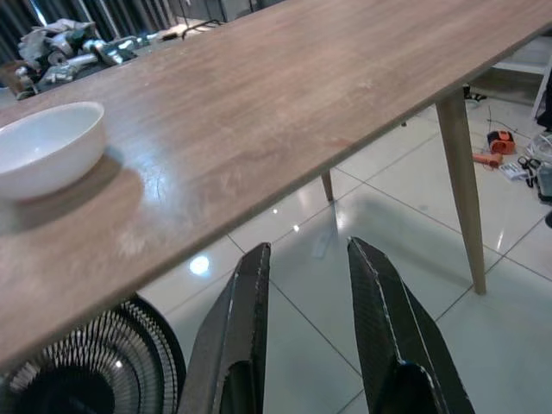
From where the picture was taken, point (166, 217) is about 29.7 cm away.
Point (346, 226) has a depth from the camera of 121.7 cm.
The depth of point (45, 248) is 30.2 cm.
The additional distance from the camera to point (535, 197), beyond point (242, 133), is 77.7 cm.
Between point (215, 101) and point (27, 240), the one lying at greater depth is point (215, 101).
